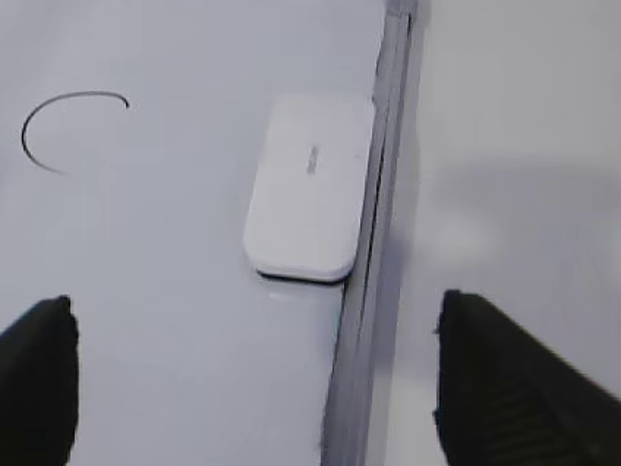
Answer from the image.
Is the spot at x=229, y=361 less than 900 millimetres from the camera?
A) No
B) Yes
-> B
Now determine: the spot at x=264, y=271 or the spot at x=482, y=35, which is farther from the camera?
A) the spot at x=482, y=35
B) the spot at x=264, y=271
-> A
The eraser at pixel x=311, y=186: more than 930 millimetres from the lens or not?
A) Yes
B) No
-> B
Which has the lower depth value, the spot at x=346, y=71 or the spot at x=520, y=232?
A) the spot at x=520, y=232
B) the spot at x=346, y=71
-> A
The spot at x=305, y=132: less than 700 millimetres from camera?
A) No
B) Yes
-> B
